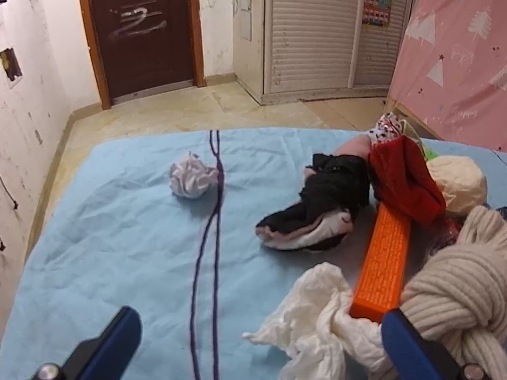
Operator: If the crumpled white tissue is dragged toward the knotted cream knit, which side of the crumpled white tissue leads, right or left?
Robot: Right
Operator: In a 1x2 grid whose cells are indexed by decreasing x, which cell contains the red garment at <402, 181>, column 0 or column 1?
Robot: Column 0
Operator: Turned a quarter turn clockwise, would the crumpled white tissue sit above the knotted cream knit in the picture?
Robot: Yes
